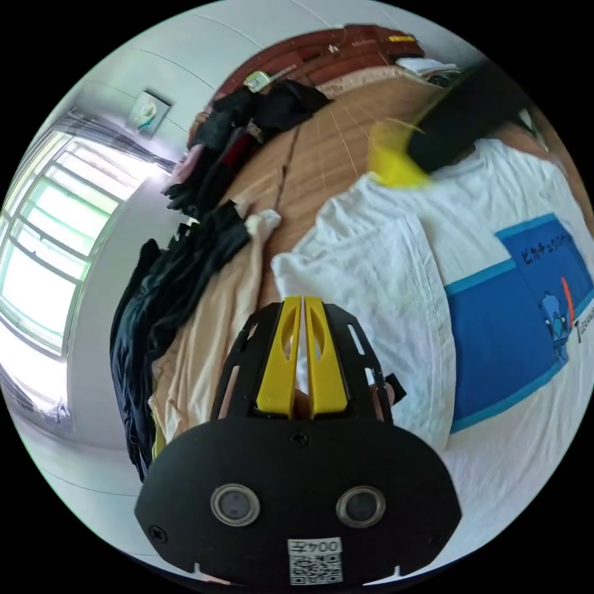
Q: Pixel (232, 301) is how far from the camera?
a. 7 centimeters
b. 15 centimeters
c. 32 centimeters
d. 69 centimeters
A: c
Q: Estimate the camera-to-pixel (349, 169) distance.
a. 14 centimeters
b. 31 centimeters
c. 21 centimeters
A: b
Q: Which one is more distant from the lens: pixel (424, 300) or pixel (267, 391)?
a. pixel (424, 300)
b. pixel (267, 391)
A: a
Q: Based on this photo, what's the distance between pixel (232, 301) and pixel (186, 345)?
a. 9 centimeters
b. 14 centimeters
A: b
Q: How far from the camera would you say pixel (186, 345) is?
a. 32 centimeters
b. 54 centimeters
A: a
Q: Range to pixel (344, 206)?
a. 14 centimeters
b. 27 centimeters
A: b
